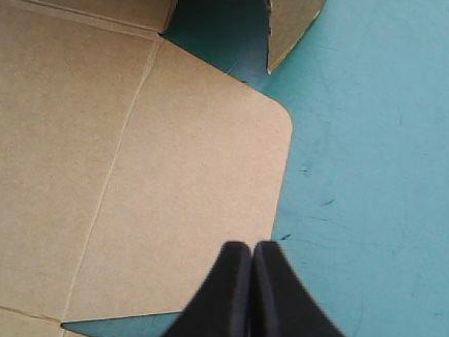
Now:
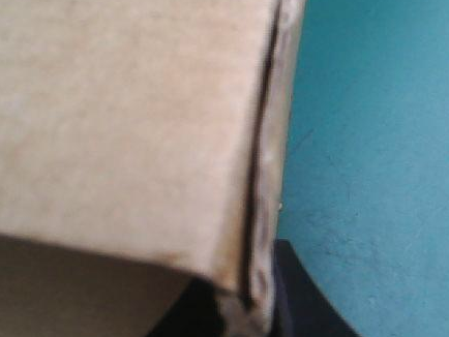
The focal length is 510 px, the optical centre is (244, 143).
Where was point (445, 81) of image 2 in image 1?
out of view
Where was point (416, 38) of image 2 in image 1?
out of view
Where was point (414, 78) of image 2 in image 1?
out of view
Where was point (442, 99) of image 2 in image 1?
out of view
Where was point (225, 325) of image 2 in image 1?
on the gripper
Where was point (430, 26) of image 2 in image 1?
out of view
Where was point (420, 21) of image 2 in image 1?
out of view
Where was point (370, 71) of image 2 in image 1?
out of view
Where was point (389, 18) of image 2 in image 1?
out of view
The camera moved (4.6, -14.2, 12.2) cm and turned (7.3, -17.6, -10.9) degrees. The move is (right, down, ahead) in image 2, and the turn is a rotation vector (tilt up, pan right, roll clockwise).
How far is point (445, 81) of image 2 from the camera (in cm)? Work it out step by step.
Match in image 1: out of view, so can't triangulate
Depth by eye: about 27.3 cm
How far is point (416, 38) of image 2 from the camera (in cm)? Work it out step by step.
Match in image 1: out of view, so can't triangulate
Depth by eye: about 28.7 cm
